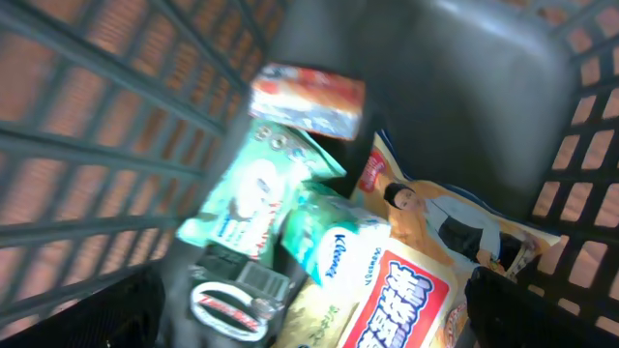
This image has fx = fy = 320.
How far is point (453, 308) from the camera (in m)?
0.169
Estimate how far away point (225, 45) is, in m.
0.189
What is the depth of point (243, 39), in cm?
20.5
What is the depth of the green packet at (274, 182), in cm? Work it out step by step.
Actual size ≈ 9.4 cm
Endpoints: (230, 248), (307, 134)
Size in the image = √((307 - 230)² + (248 - 134)²) = 138 px
Depth = focal length · actual size / size in the image = 320 · 9.4 / 138 = 21.8 cm
